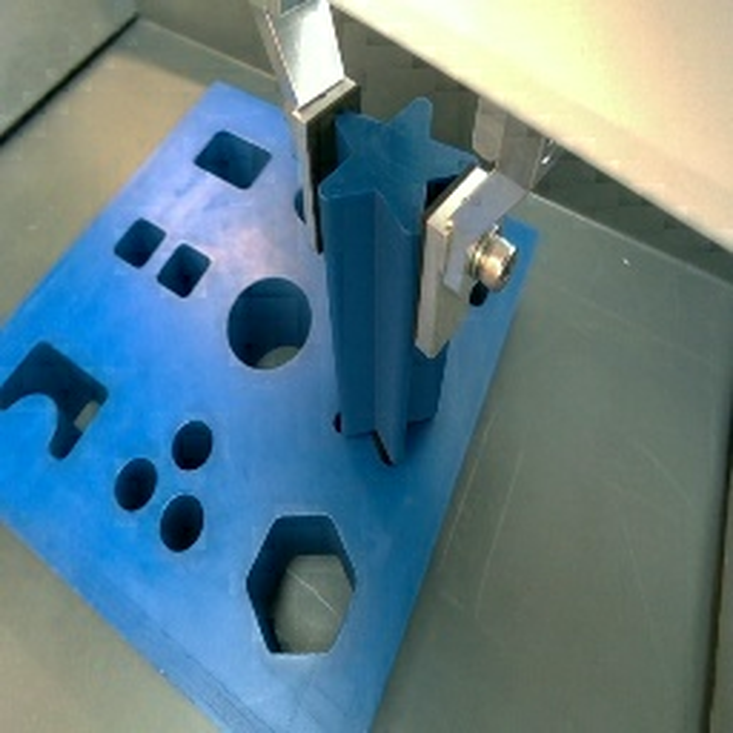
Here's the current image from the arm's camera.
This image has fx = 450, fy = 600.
Range to the board located at (118,322)? Answer: Roughly 227 millimetres.
depth of the peg located at (379,302) Answer: Estimated at 135 millimetres.
Which one is closer to the lens, the point at (41,210) or the point at (674,539), in this image? Answer: The point at (674,539) is closer.
